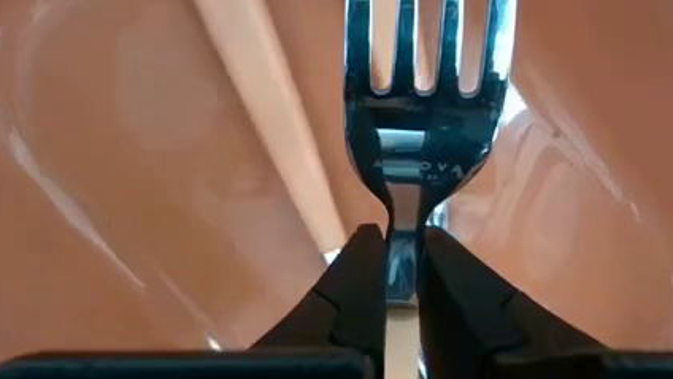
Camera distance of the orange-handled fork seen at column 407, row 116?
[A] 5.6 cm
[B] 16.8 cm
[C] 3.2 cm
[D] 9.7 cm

[D]

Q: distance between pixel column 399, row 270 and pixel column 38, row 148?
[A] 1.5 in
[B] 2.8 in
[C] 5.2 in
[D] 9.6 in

[C]

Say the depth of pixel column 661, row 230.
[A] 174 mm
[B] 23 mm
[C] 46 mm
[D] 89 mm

[A]

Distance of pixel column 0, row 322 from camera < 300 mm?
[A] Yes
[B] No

[A]

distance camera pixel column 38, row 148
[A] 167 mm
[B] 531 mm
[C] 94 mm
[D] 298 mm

[A]

